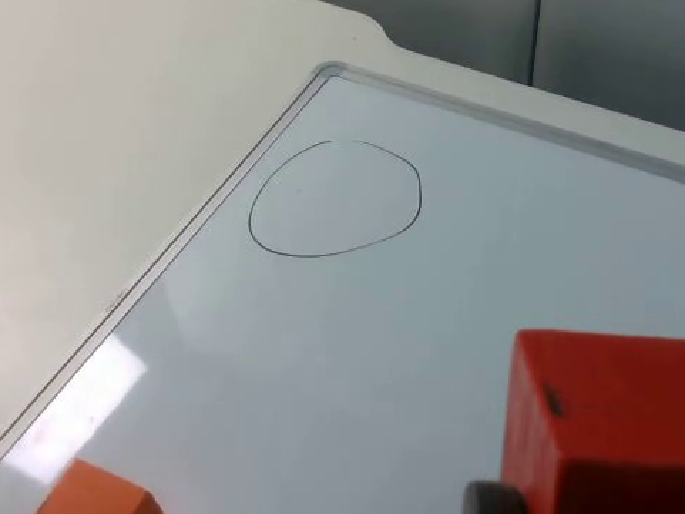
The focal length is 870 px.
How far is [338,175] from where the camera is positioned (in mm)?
685

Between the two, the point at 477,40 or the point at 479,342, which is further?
the point at 477,40

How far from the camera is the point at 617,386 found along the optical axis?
105 mm

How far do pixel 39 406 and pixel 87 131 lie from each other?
26.8cm

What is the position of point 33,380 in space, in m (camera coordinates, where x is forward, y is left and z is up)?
(0.588, 0.207, -0.084)

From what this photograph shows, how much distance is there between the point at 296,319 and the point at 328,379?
0.179ft

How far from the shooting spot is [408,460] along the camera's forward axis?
52.2cm

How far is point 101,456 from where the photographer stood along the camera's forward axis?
1.782ft

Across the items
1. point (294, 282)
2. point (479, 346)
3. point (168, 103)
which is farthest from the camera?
point (168, 103)

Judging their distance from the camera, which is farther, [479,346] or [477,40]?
[477,40]

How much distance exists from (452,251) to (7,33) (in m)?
0.49

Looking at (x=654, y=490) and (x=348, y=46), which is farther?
(x=348, y=46)

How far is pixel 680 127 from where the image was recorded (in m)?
0.78

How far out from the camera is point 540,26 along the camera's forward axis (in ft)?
2.58

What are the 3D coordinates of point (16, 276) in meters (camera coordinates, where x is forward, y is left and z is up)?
(0.649, 0.238, -0.015)

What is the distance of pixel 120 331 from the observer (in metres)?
0.61

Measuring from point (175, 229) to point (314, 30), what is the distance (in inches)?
10.38

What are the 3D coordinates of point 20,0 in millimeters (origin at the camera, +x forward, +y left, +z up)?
(878, 311, 248)

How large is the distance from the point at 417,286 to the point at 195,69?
1.053 ft

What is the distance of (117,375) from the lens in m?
0.58

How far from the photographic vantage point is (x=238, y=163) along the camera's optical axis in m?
0.70

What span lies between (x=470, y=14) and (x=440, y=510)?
494mm

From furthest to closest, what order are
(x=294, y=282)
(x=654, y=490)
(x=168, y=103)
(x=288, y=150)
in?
(x=168, y=103), (x=288, y=150), (x=294, y=282), (x=654, y=490)
